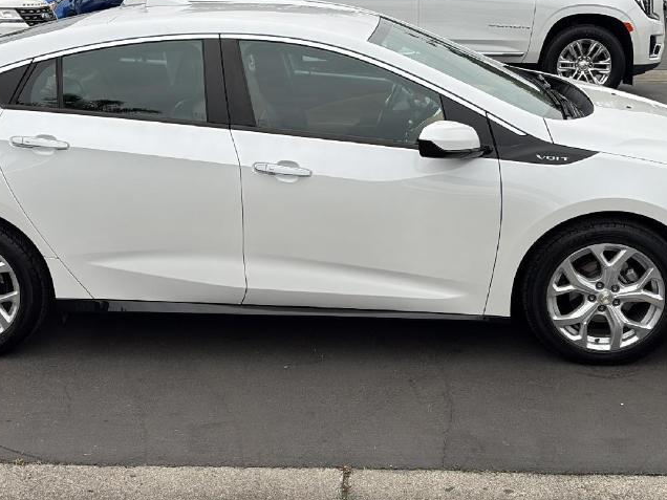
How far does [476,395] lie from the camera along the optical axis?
4606 mm

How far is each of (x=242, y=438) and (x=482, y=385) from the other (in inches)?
43.3

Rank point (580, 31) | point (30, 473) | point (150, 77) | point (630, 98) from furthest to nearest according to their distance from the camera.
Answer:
point (580, 31), point (630, 98), point (150, 77), point (30, 473)

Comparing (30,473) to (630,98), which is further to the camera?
(630,98)

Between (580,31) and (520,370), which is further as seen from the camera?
(580,31)

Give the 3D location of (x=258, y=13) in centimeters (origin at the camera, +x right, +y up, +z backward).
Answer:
(-35, 112, -508)

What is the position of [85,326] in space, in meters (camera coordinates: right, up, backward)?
(-1.25, -0.39, -5.47)

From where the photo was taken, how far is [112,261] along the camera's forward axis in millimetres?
4790

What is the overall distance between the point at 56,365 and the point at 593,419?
2.40 metres

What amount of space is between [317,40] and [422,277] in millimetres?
1143

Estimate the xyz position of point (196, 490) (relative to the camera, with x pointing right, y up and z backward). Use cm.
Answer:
(-49, -86, -390)

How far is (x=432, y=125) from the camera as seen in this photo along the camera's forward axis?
14.8 ft

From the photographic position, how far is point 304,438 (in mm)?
4268

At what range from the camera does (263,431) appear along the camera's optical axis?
4.33 meters

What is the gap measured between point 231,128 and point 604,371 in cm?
195

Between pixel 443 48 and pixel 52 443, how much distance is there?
2.72m

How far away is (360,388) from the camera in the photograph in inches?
185

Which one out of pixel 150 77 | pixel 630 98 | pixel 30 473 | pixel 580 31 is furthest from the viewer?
pixel 580 31

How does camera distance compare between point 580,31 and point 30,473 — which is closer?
point 30,473

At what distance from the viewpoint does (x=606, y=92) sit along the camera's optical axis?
581 cm

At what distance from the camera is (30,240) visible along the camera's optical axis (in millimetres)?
4804

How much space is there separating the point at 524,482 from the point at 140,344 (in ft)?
6.97

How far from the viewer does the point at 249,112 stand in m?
4.71
